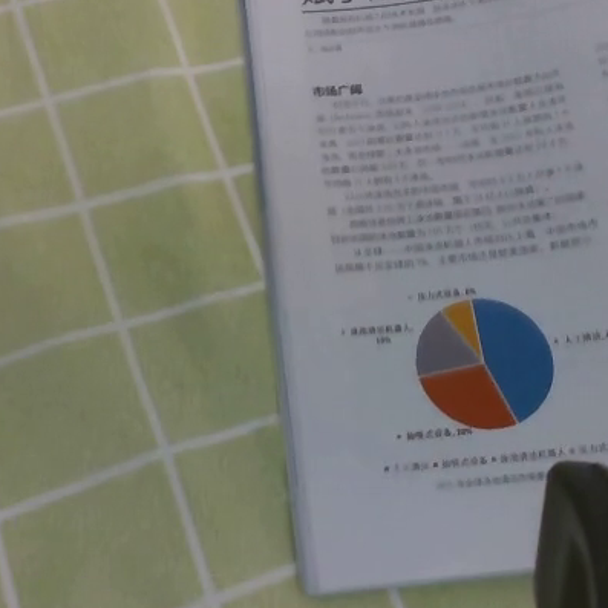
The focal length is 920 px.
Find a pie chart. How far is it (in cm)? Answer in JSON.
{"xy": [484, 365], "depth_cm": 30.5}
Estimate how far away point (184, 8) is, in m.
0.360
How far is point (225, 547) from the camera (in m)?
0.269
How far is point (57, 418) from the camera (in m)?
0.281
